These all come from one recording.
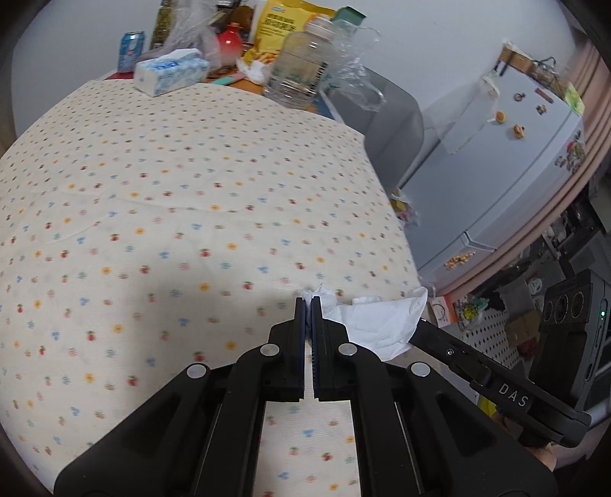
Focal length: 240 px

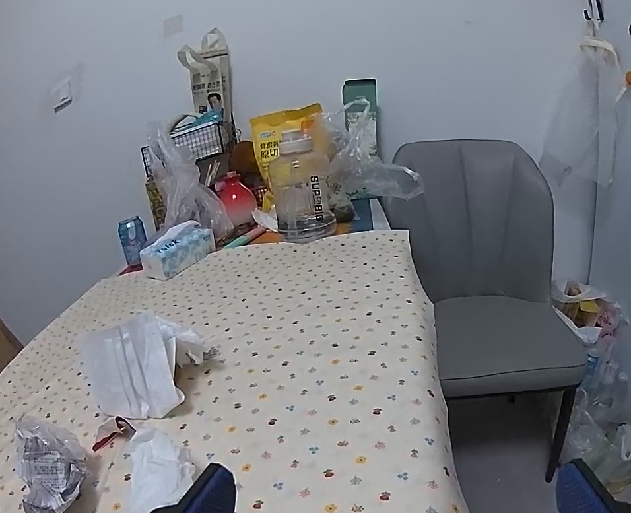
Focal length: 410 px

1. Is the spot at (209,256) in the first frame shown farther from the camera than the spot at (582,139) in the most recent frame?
nope
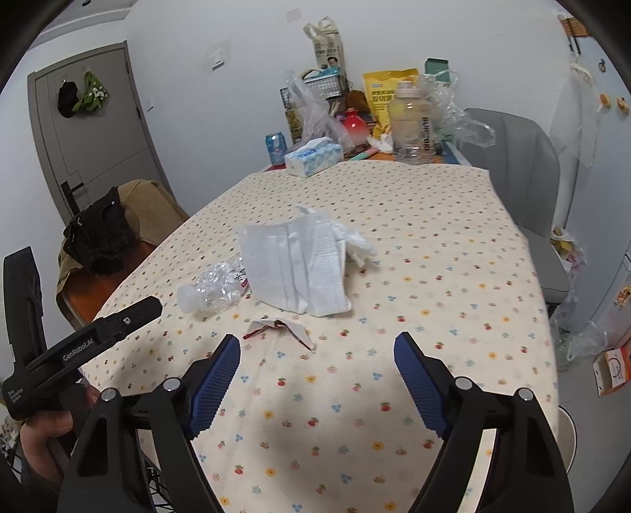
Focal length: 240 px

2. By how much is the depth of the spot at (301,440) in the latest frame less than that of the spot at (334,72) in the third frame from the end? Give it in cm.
28.8 centimeters
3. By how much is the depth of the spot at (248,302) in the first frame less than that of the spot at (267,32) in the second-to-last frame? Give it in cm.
93.4 centimeters
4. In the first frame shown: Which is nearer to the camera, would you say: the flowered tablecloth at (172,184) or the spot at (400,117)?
the flowered tablecloth at (172,184)
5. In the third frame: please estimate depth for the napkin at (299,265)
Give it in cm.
22.2 centimeters
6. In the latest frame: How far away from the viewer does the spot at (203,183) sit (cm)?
145.8 centimeters
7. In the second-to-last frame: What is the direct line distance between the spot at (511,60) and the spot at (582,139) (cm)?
33.4 centimeters
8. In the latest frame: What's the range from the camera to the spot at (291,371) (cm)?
19.9 centimeters
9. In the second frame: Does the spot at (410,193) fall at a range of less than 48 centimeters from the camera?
nope
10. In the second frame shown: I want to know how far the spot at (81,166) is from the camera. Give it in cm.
130.0 centimeters
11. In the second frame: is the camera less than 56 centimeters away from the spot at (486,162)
nope
